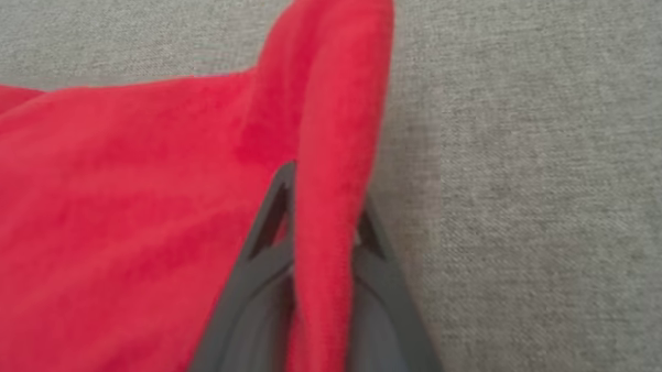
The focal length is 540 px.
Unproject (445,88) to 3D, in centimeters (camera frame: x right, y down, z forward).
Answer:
(3.2, -2.7, 14.8)

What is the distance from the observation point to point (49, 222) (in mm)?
149

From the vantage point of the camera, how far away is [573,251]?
0.384 feet

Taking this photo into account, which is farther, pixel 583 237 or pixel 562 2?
pixel 562 2

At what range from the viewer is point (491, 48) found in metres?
0.153

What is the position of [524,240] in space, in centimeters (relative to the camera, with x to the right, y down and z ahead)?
(4.3, 1.2, 12.1)

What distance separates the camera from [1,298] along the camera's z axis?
0.138 meters

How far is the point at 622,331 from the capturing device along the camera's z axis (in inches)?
4.19

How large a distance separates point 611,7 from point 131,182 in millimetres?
145

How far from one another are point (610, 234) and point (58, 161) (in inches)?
5.74

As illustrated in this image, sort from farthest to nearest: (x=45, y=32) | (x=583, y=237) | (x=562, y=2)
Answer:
(x=45, y=32) > (x=562, y=2) > (x=583, y=237)

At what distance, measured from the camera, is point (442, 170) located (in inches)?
5.31

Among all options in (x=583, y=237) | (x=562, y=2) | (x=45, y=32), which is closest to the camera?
(x=583, y=237)

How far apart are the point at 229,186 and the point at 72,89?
0.075 meters

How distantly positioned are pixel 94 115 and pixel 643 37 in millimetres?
159

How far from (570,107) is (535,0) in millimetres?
43

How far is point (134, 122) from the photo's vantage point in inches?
6.34

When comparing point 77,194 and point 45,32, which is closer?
point 77,194

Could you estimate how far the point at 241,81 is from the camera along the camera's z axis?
16.2 centimetres

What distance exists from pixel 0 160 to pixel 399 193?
119mm

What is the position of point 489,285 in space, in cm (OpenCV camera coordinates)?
(3.4, 2.1, 11.7)

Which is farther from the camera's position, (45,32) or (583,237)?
(45,32)

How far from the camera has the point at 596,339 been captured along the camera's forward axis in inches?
4.21
